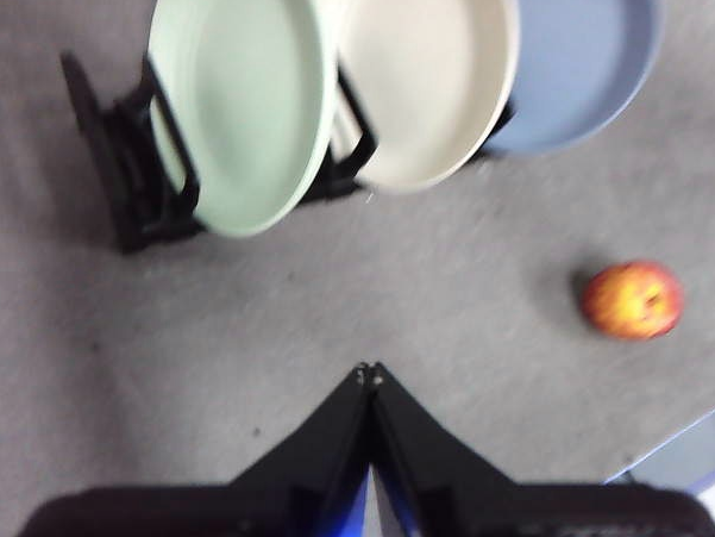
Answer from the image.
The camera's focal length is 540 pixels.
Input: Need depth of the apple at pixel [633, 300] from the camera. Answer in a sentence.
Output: Along the camera's viewing axis, the apple at pixel [633, 300] is 45.0cm out.
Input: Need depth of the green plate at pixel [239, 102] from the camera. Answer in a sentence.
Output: Along the camera's viewing axis, the green plate at pixel [239, 102] is 38.1cm out.
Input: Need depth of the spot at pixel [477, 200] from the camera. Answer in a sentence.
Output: Along the camera's viewing axis, the spot at pixel [477, 200] is 51.3cm out.
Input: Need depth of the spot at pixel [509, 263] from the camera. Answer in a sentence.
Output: Along the camera's viewing axis, the spot at pixel [509, 263] is 49.8cm out.
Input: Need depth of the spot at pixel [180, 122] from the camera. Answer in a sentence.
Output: Along the camera's viewing axis, the spot at pixel [180, 122] is 41.3cm out.
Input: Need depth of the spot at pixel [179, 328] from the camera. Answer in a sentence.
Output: Along the camera's viewing axis, the spot at pixel [179, 328] is 39.7cm out.
